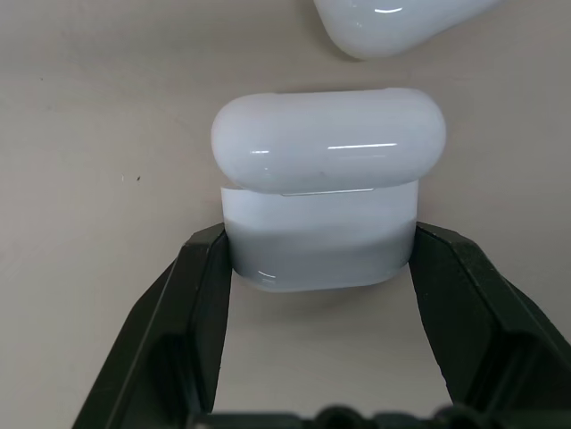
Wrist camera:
Range to point (307, 140)?
about 7.1 centimetres
Relative to the camera, is point (324, 89) nearer than point (482, 324)?
no
Compare point (481, 391) with point (120, 155): which one is closer to the camera?
point (481, 391)
So how far is point (440, 24) from point (481, 391)?
about 7.2 centimetres
